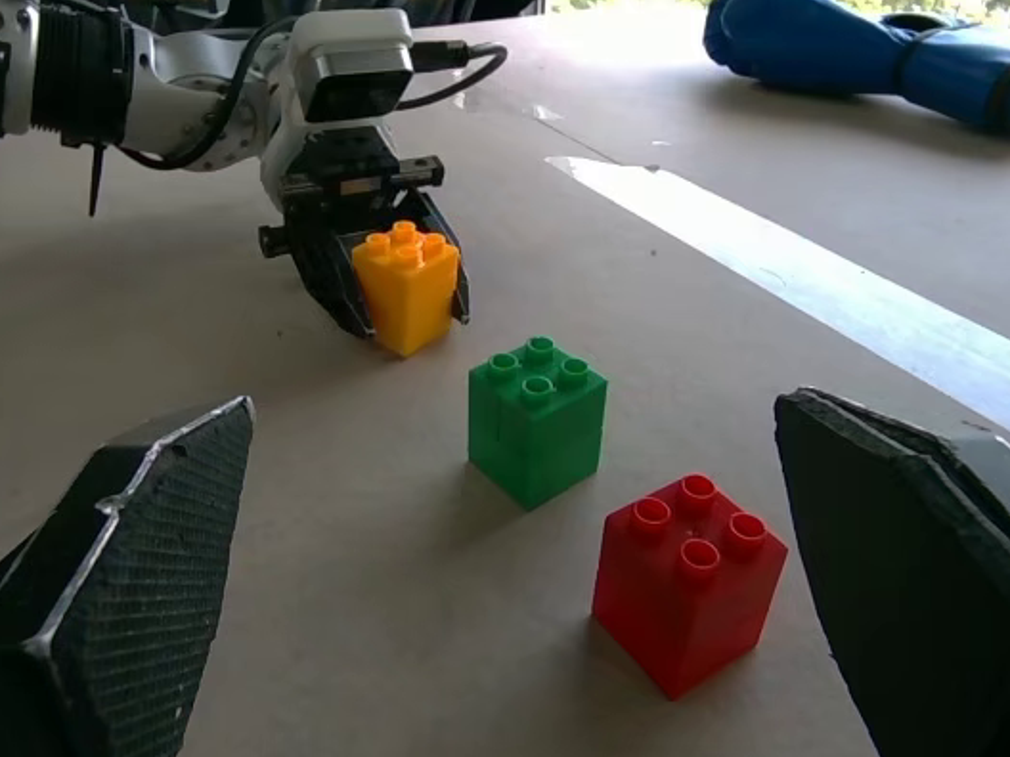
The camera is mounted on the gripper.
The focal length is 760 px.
The side of the image the green cube at (534,396) must move toward to reach the red cube at (687,572) is the right.
The green cube at (534,396) is the target; the vertical direction the red cube at (687,572) needs to travel in the image is up.
